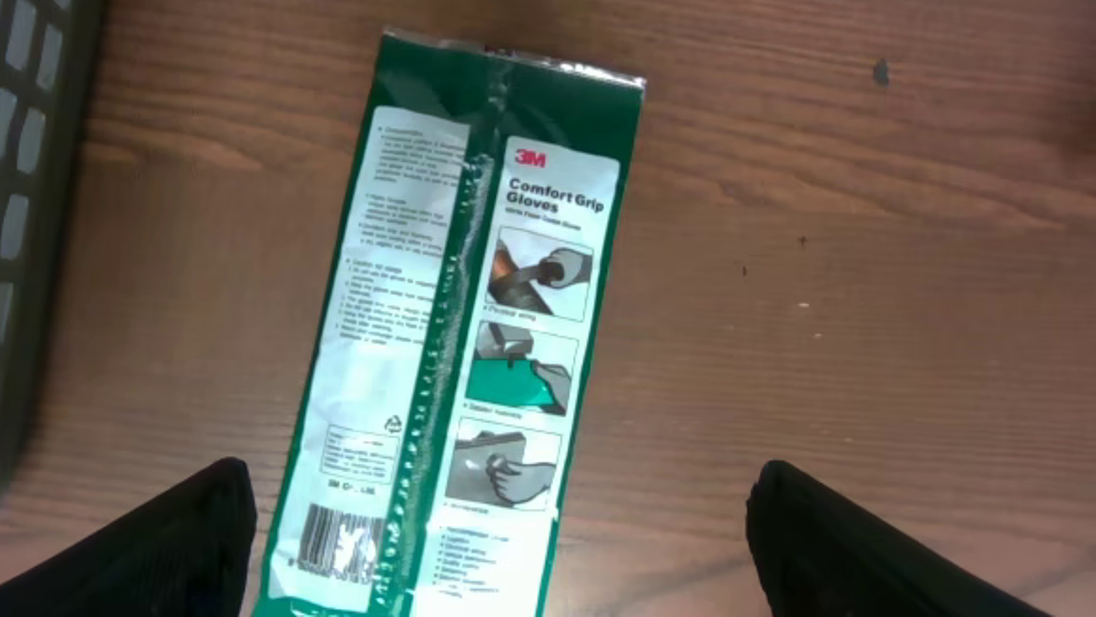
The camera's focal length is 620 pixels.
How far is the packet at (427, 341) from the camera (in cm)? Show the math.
Real span ≈ 14.0 cm
Endpoints: (320, 321), (589, 373)
Span in pixels = √((589 − 320)² + (373 − 321)²) = 274 px
Distance = focal length × real span ÷ span in pixels = 620 × 14.0 ÷ 274 = 31.7 cm
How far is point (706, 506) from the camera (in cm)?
32.3
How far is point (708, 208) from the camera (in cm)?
33.4
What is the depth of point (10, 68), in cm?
23.3
